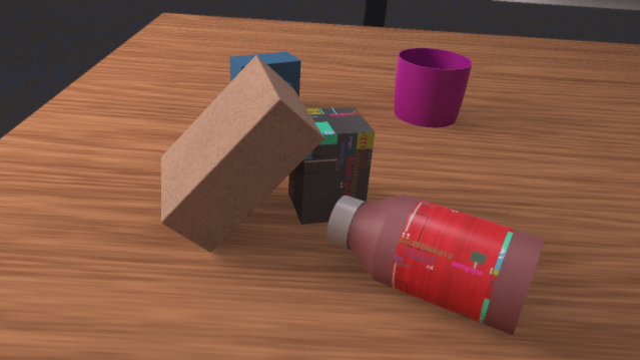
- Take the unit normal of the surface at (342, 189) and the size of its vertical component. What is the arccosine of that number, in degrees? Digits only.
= 90
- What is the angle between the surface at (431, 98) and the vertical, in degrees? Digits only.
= 3
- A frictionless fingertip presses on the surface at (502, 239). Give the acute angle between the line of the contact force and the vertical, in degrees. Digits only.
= 10
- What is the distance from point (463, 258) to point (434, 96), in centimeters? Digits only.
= 26.5
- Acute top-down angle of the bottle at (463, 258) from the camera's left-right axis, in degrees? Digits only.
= 29
